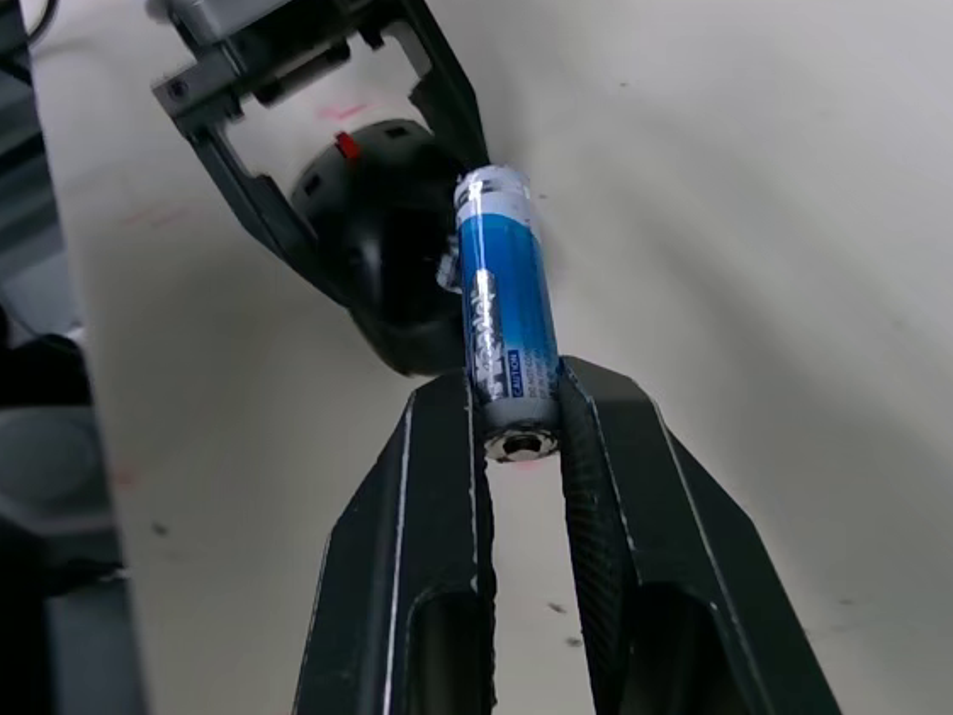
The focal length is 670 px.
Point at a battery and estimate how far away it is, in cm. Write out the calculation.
Pixel: (513, 364)
Opposite edges: (466, 320), (548, 306)
Apparent span = √((548 - 466)² + (320 - 306)²) = 83 px
True span ≈ 1.2 cm
Depth = focal length × true span / apparent span = 670 × 1.2 / 83 = 9.7 cm
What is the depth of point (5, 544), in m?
0.349
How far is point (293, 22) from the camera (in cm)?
19.7
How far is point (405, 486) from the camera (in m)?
0.068
